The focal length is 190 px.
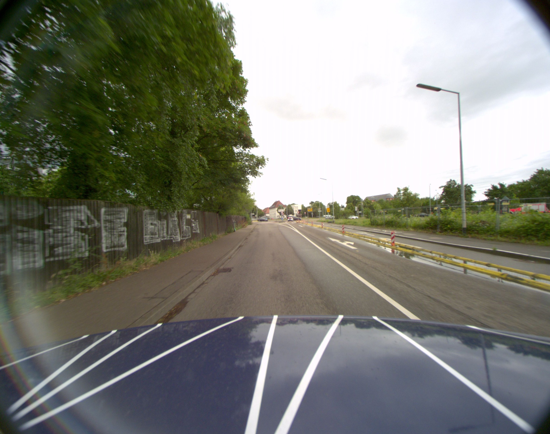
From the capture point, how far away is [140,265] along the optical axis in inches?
230

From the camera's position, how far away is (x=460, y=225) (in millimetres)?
11877

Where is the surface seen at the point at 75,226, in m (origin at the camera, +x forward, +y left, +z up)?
(4.50, 4.67, -0.17)

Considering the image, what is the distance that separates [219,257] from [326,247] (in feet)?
18.3

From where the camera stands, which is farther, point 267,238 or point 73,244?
point 267,238

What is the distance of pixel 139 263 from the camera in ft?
19.4

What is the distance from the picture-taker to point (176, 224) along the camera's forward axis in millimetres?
8868

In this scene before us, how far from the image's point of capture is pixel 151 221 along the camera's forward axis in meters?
7.16

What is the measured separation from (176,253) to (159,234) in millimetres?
1101

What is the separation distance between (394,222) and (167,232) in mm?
19376

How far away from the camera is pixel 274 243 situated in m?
12.7

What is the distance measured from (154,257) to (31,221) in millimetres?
3794

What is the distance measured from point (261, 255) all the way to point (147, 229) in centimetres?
462

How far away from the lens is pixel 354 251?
353 inches

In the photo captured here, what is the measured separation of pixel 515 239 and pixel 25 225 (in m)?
16.9

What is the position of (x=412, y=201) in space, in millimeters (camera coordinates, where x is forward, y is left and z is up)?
(26415, -18626, 2474)

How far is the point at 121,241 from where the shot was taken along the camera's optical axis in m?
5.85

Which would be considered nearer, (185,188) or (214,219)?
(185,188)

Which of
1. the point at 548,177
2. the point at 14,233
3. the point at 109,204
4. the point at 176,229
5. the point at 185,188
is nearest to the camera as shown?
the point at 14,233

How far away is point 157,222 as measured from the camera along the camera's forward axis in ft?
24.7

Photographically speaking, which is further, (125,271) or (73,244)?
(125,271)

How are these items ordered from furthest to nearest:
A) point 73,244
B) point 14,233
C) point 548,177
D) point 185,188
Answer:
point 548,177 > point 185,188 > point 73,244 > point 14,233

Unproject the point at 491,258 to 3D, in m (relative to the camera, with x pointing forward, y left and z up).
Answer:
(7.32, -8.18, -1.49)
